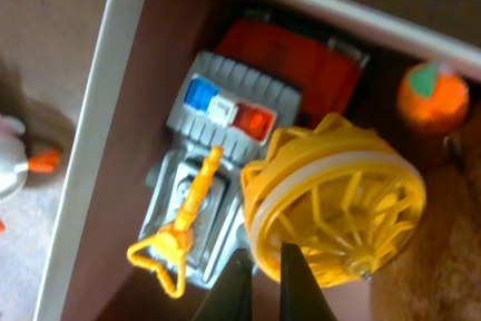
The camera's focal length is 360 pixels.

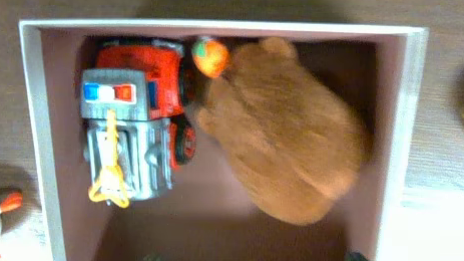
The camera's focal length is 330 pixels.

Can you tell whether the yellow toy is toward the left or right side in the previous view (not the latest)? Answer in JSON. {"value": "right"}
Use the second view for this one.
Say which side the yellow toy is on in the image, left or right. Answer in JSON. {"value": "left"}
